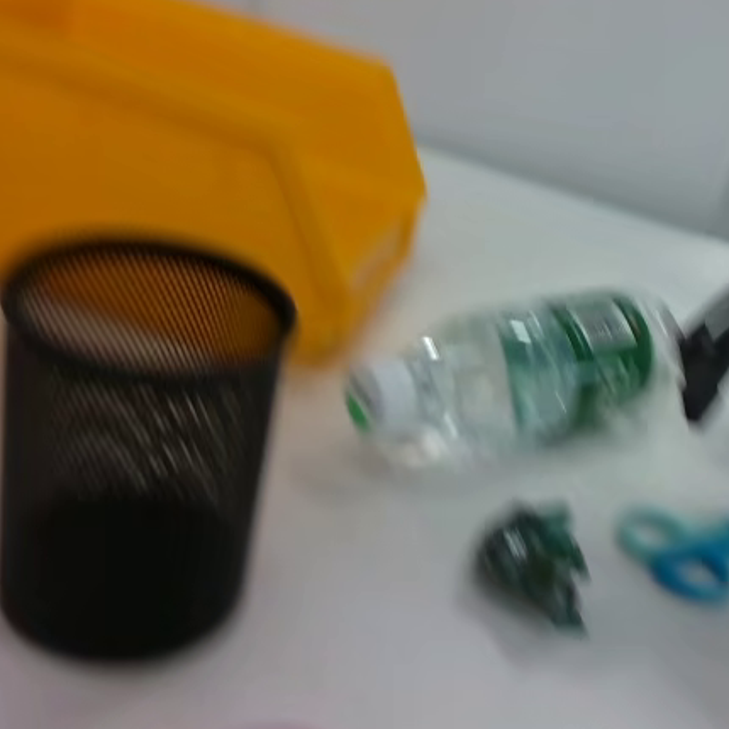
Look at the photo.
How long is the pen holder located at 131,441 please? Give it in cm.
12.7
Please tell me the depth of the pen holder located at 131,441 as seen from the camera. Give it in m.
0.278
